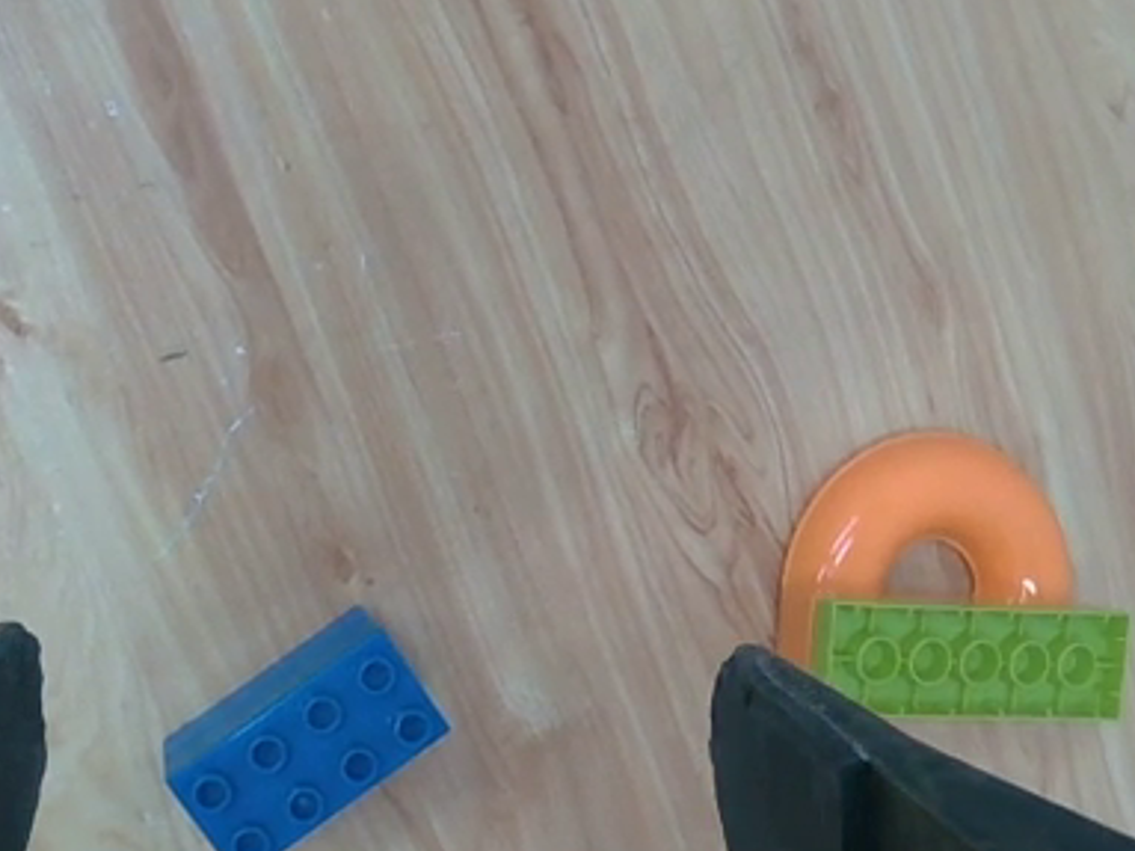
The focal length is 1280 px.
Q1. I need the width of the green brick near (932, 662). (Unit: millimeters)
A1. 30

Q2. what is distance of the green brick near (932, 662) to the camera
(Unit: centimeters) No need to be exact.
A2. 35

